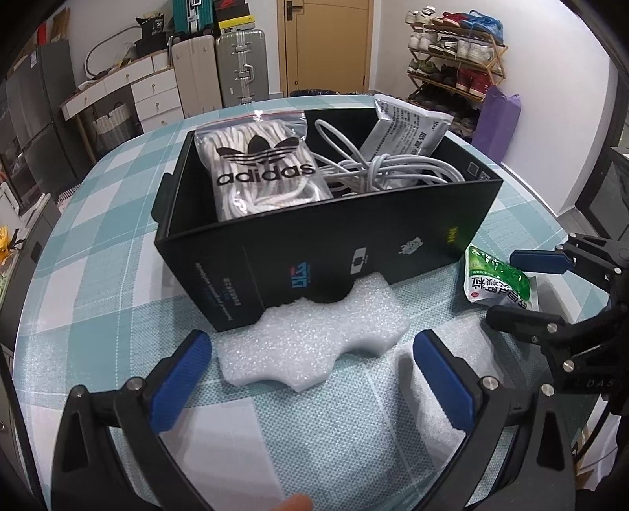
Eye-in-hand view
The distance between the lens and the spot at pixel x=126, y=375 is 10.1 cm.
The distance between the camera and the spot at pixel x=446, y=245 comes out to 13.3 cm.
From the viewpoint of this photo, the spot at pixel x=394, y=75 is 166.7 cm away.
